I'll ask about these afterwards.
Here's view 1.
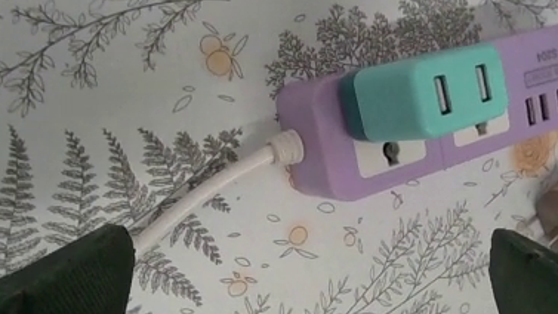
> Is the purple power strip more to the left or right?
right
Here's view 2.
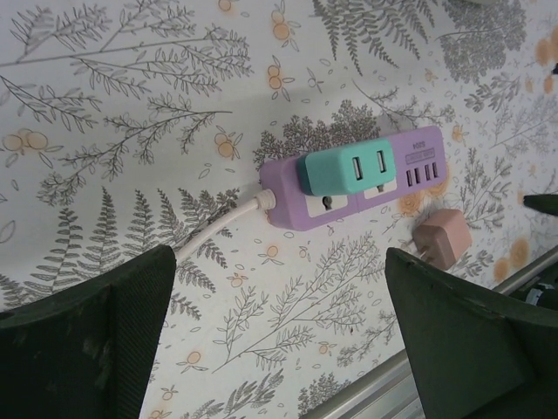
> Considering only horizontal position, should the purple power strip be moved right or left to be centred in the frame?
left
